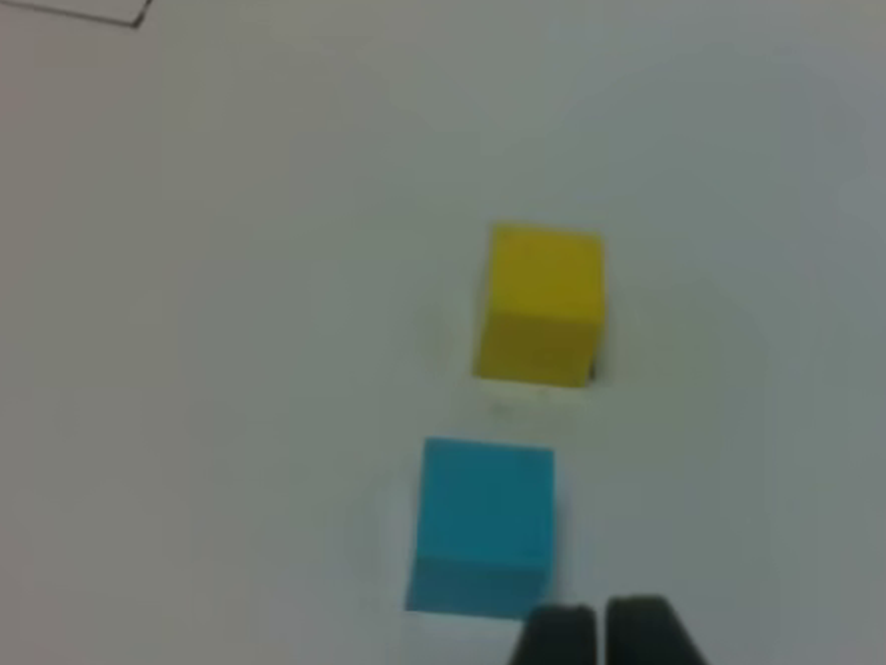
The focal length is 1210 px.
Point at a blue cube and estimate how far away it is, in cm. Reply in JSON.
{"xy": [485, 534], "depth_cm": 35.5}
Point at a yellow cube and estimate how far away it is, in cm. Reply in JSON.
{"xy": [547, 300], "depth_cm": 40.8}
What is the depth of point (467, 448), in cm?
36.9
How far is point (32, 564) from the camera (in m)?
0.363
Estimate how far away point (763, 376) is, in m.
0.461
